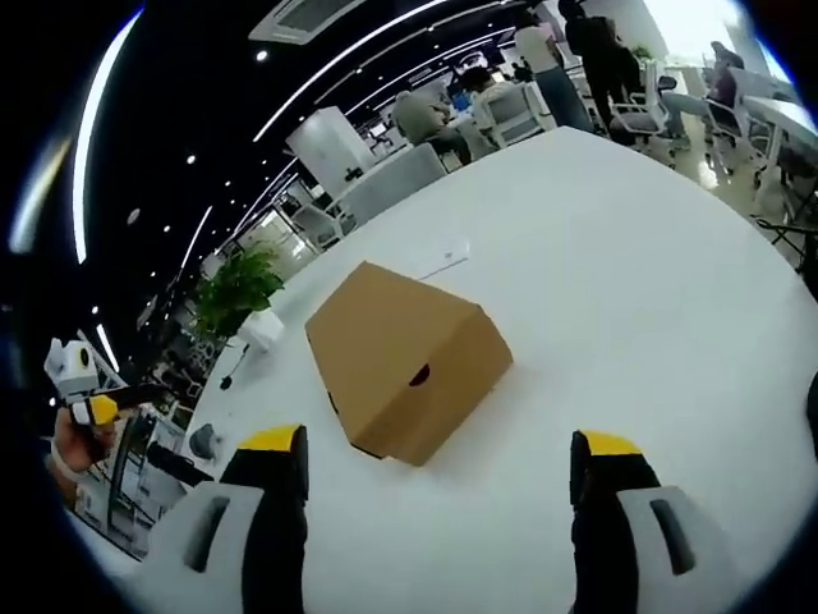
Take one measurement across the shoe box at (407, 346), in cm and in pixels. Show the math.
Actual size ≈ 15.4 cm
Edge pixels: (340, 420), (454, 295)
Size in pixels = √((454 - 340)² + (420 - 295)²) = 169 px
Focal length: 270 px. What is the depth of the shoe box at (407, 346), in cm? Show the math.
Distance from the camera = focal length × actual size / size in pixels = 270 × 15.4 / 169 = 24.6 cm
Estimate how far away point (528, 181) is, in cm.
52.9
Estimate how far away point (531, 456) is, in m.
0.195
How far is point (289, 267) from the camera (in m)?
5.294
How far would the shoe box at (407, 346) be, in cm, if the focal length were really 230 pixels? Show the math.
Distance from the camera = focal length × actual size / size in pixels = 230 × 15.4 / 169 = 21.0 cm
